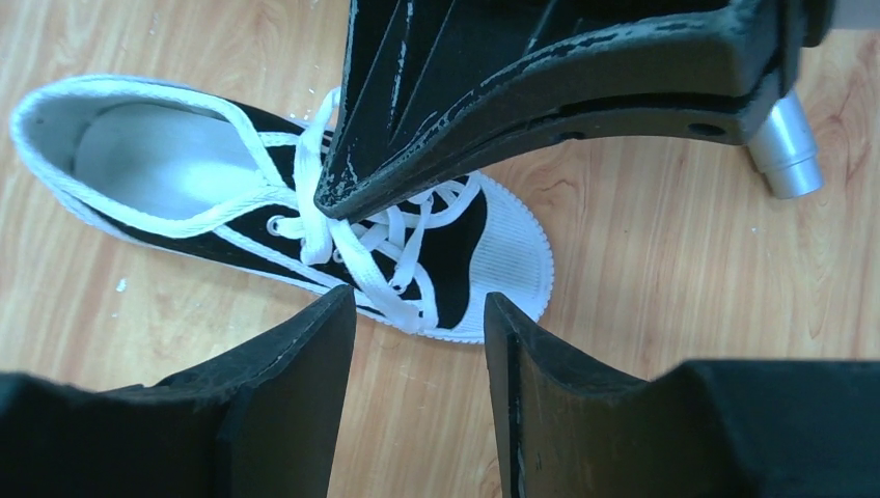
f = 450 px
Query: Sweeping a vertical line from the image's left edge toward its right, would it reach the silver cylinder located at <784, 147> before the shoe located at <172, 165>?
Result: No
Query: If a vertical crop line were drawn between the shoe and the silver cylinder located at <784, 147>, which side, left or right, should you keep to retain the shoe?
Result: Left
